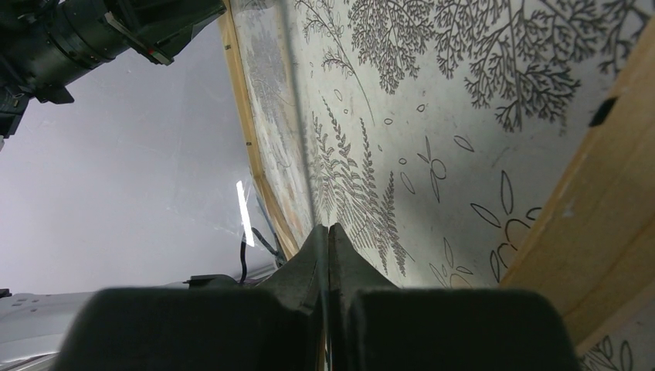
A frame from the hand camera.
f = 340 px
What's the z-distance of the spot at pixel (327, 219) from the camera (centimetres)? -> 24.0
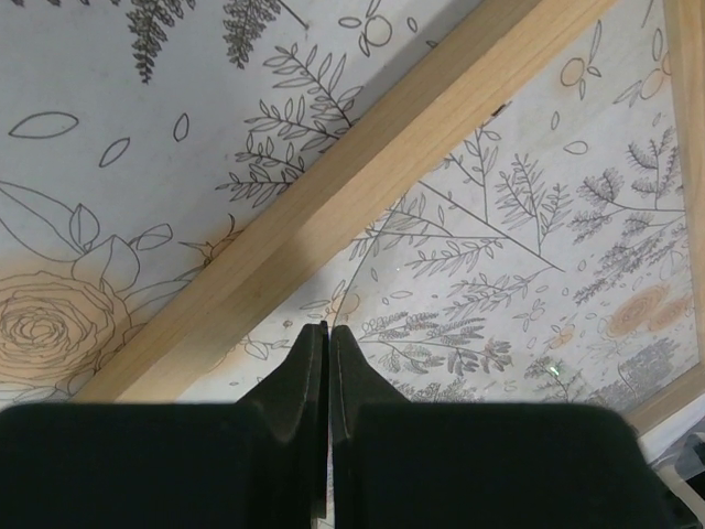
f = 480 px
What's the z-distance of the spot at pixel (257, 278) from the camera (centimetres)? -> 12.2
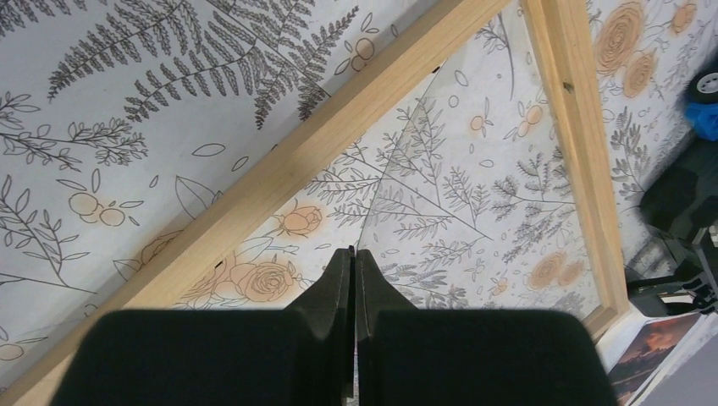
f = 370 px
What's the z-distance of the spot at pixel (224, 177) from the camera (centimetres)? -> 15.4
